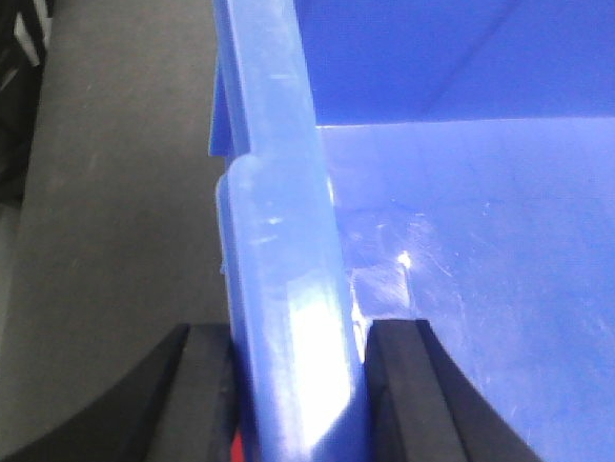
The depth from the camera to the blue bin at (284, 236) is 9.3 centimeters.
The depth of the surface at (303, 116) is 10.2 centimeters.
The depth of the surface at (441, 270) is 29.2 centimeters.
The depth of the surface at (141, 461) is 7.0 centimeters.
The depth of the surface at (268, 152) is 9.8 centimeters.
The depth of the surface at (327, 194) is 9.8 centimeters.
